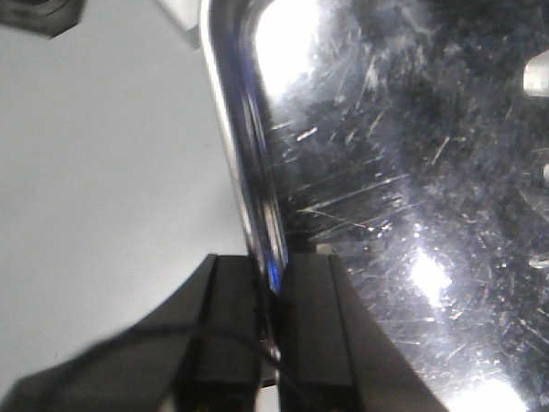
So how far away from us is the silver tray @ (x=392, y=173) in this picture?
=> 0.152m
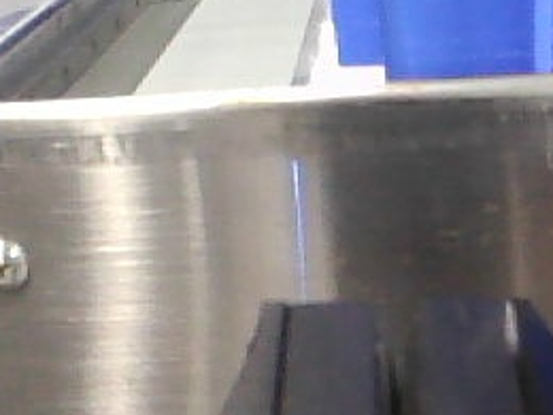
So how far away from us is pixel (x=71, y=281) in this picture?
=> 0.201m
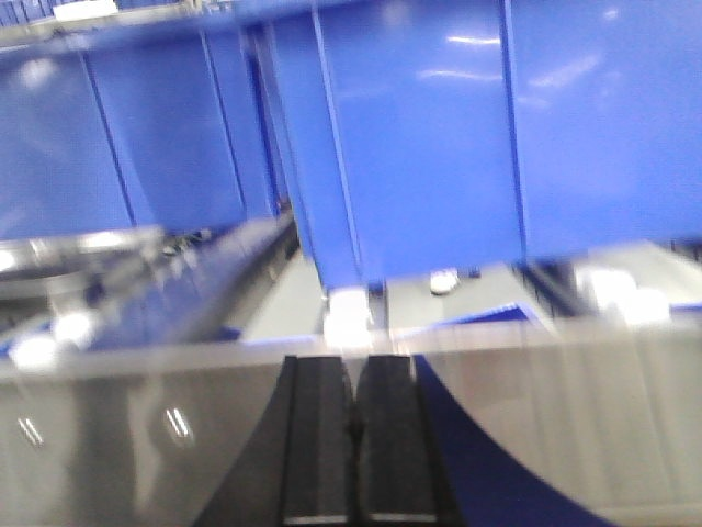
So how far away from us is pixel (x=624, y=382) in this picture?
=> 0.233m
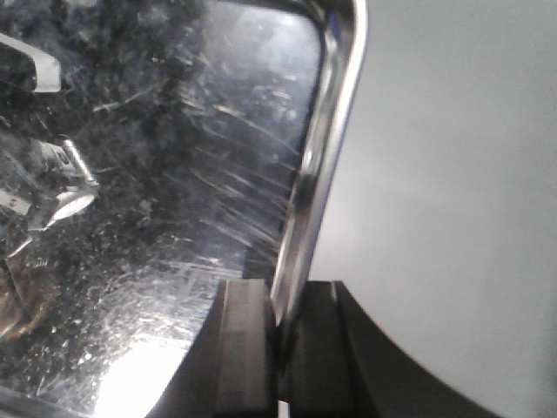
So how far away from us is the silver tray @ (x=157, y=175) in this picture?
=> 0.160m
